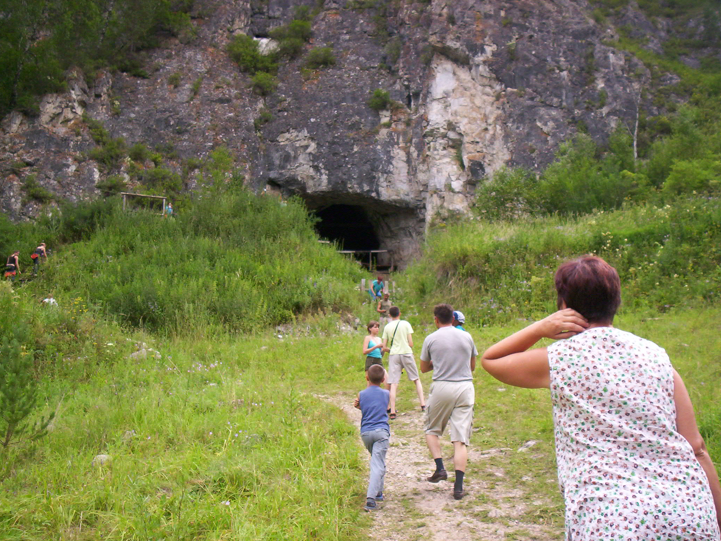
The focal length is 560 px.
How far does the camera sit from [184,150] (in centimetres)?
2092

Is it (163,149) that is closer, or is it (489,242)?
(489,242)

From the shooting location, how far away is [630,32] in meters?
24.3

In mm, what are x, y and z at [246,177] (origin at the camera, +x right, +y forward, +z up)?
(-4233, 20928, 3447)

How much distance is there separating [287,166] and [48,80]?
874 centimetres

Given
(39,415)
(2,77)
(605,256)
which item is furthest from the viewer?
(2,77)

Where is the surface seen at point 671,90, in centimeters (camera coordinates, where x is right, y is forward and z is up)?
(1217, 2204, 704)

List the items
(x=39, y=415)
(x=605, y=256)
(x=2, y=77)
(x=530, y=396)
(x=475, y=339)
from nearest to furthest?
(x=39, y=415) < (x=530, y=396) < (x=475, y=339) < (x=605, y=256) < (x=2, y=77)

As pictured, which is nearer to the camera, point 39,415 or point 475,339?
point 39,415

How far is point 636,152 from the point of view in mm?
20797

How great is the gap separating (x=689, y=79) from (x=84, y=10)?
23723 mm

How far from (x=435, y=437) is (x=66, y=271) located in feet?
39.0

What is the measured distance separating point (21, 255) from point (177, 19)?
1293 centimetres

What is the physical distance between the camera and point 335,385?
8.38m

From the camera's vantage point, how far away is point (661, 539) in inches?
63.9

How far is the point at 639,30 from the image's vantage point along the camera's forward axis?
24.5m

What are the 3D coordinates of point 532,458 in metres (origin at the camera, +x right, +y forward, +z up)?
(1.54, 5.07, -1.69)

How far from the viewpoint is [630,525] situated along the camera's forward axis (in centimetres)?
164

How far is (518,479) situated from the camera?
468 cm

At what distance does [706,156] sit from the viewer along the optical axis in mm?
15689

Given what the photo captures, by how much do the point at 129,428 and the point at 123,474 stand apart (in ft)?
4.19

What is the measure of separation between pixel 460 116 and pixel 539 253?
8524 mm

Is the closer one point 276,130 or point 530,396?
point 530,396
